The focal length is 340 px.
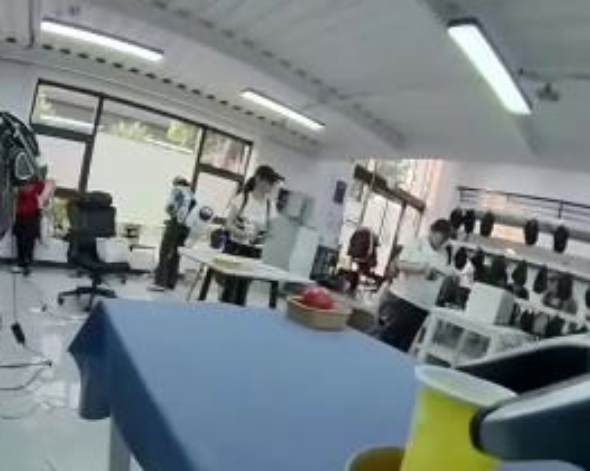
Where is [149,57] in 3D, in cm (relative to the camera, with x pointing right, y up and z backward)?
(-138.8, 185.3, -318.9)

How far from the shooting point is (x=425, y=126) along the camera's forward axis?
15.059ft

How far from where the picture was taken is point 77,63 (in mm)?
3975

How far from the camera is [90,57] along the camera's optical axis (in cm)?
405.8

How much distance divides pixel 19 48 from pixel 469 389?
549.6 cm

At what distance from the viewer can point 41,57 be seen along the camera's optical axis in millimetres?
3665

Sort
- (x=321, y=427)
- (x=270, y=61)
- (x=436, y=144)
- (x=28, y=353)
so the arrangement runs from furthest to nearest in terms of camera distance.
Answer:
1. (x=436, y=144)
2. (x=270, y=61)
3. (x=28, y=353)
4. (x=321, y=427)

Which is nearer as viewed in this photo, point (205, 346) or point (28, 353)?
point (205, 346)

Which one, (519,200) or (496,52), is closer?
(496,52)

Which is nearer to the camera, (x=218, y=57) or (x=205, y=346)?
(x=205, y=346)

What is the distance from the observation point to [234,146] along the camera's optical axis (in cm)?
579.8

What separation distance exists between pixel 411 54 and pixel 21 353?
392.5 cm

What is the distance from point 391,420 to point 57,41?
5193 mm

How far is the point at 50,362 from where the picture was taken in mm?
1623

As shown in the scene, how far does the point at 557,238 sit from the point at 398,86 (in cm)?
225.9

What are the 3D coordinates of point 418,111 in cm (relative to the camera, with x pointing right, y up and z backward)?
(151.0, 156.7, -419.3)

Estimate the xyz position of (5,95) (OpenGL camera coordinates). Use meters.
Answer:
(-3.600, 2.058, -3.526)

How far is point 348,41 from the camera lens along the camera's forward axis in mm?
3153

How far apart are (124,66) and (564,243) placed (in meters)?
5.603

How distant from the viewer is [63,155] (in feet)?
13.909

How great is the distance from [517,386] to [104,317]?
0.608m

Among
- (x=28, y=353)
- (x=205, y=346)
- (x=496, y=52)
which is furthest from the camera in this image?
(x=496, y=52)

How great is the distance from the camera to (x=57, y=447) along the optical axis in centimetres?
98.5
